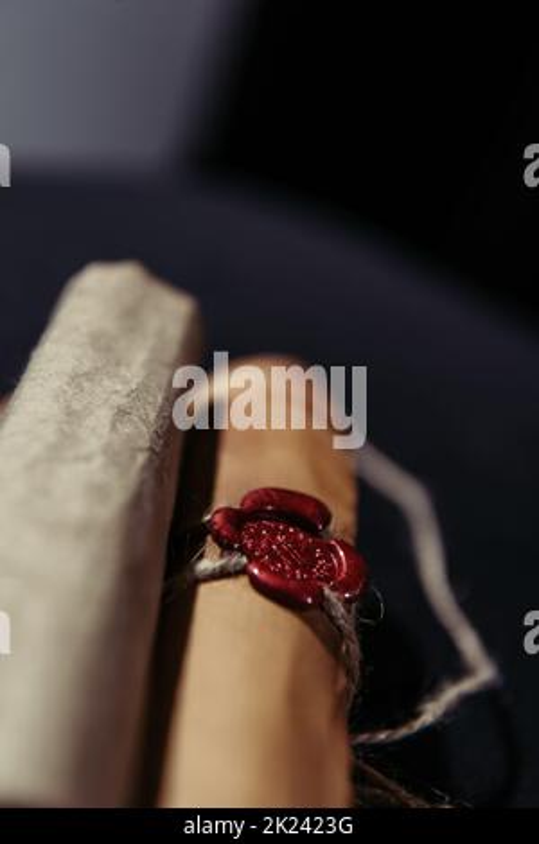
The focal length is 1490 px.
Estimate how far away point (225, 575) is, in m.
0.250
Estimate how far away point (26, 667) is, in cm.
20.8
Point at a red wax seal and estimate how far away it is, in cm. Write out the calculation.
Pixel: (290, 546)
Endpoints: (221, 507), (360, 591)
Size in the image = √((360 - 221)² + (591 - 507)²) = 162 px
True size ≈ 2.8 cm
Depth = focal length · true size / size in the image = 1490 · 2.8 / 162 = 25.8 cm
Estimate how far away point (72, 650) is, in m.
0.211
